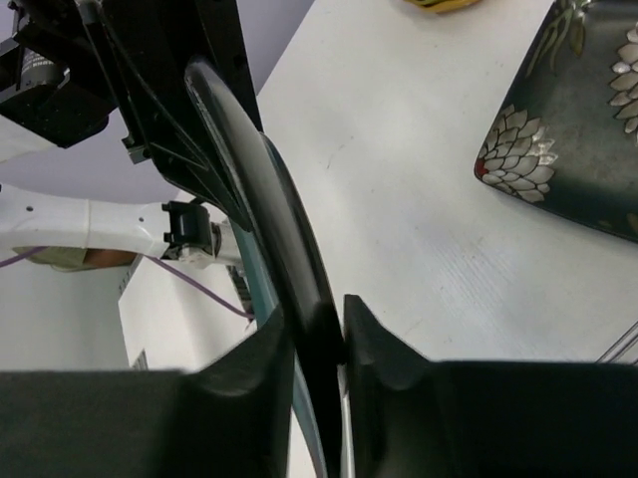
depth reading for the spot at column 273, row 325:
108 millimeters
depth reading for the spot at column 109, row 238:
495 millimeters
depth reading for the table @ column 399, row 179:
481 millimeters
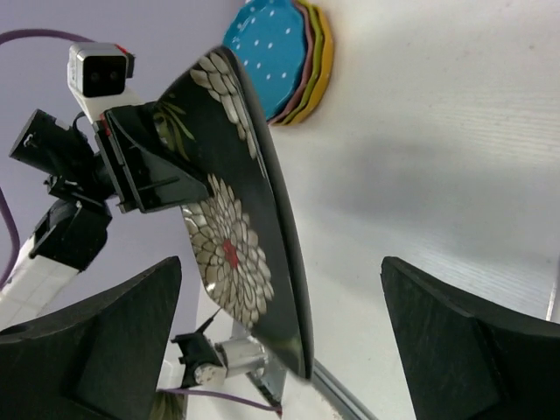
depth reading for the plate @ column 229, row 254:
281 millimeters
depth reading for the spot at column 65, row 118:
631 millimeters
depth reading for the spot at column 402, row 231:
402 millimeters
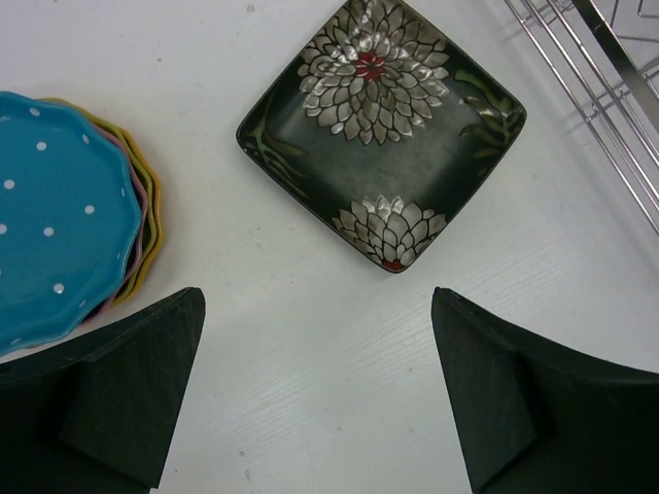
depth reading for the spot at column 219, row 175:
369 millimeters
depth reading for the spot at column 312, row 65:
347 millimeters
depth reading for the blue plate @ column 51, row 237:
300 millimeters
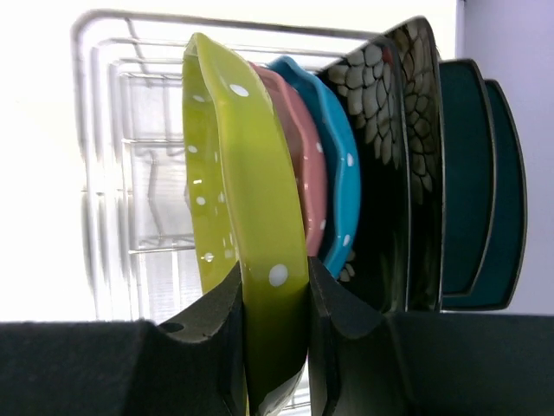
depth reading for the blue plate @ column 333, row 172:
199 millimeters
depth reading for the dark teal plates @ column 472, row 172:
219 millimeters
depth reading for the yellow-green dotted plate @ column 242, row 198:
105 millimeters
